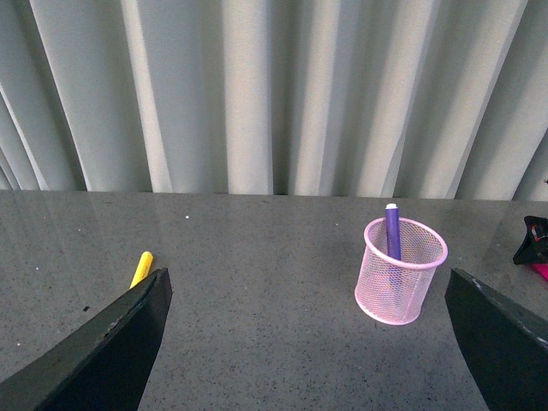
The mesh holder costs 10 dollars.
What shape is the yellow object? Long, thin stick
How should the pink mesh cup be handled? Grip it gently and keep it upright so the purple item inside doesn't fall out.
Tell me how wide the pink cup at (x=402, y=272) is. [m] 0.076 m wide.
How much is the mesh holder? 10 dollars
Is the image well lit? Yes, the lighting is soft and even enough to see the objects clearly.
